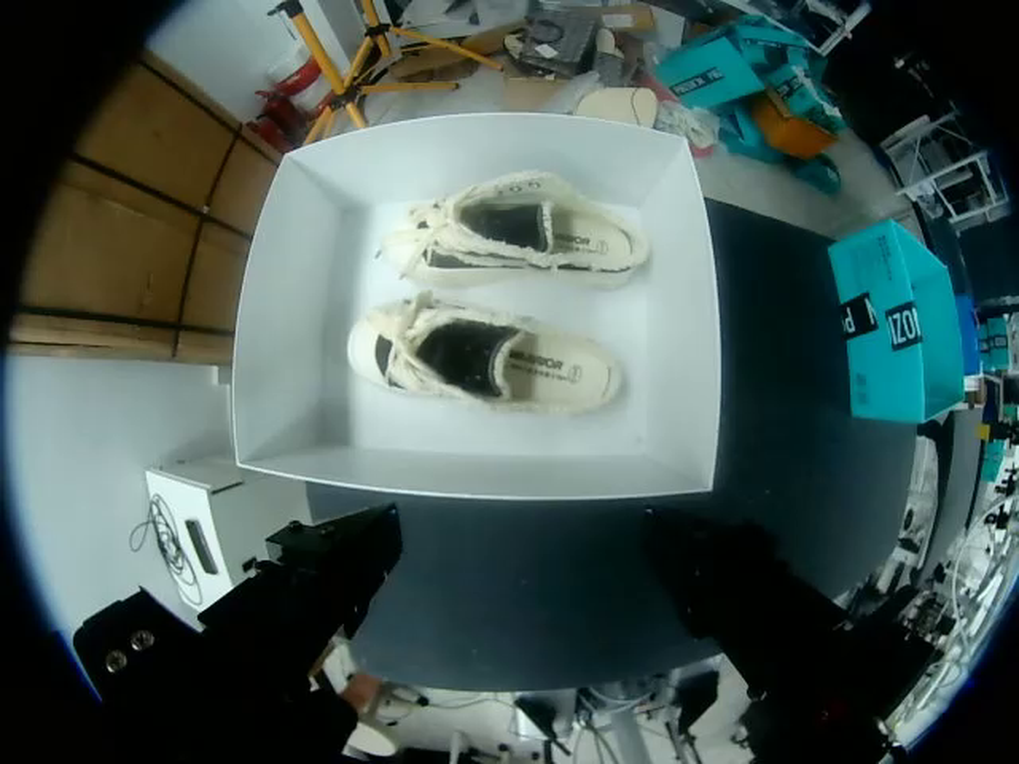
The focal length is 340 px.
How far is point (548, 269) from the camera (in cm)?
32.5
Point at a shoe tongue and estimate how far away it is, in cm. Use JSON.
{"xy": [465, 350], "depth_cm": 27.8}
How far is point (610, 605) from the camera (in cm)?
34.7
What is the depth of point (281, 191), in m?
0.215
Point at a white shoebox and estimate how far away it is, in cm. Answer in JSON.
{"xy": [316, 422], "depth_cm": 32.9}
